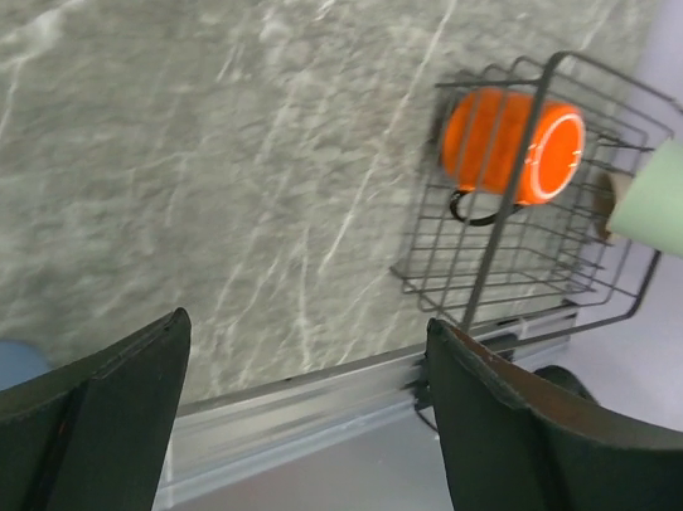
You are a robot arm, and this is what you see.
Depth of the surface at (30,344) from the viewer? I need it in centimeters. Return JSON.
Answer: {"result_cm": 30.0}
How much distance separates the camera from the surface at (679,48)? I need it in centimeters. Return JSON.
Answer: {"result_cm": 69.6}
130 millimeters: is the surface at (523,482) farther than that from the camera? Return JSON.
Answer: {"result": false}
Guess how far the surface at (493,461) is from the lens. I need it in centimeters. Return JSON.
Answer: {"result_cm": 8.9}
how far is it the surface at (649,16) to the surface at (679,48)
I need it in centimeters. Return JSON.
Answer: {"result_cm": 8.1}
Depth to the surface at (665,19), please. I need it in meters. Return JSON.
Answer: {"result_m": 0.697}
